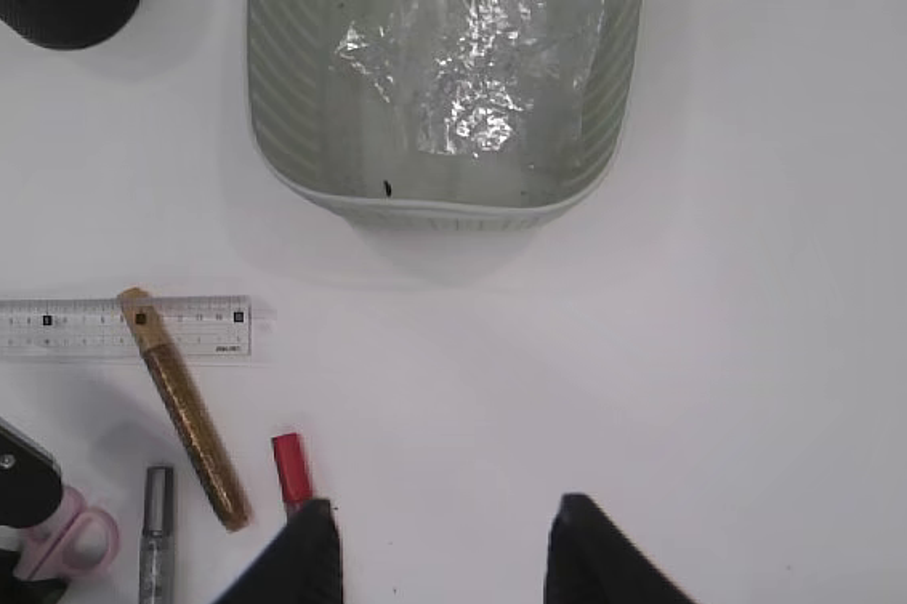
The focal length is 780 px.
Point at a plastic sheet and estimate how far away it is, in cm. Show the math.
Position in the image: (452, 72)
Endpoints: (369, 82), (585, 82)
Apparent span = 585 - 369 = 216 px
Physical span ≈ 10.8 cm
Distance = focal length * physical span / apparent span = 780 * 10.8 / 216 = 39.0 cm
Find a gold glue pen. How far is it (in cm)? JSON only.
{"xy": [189, 410], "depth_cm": 38.4}
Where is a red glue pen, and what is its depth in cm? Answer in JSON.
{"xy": [292, 468], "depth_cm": 38.2}
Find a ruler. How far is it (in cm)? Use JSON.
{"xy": [92, 326], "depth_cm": 39.9}
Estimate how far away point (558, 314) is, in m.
0.393
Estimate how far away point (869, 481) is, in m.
0.382
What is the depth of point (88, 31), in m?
0.403
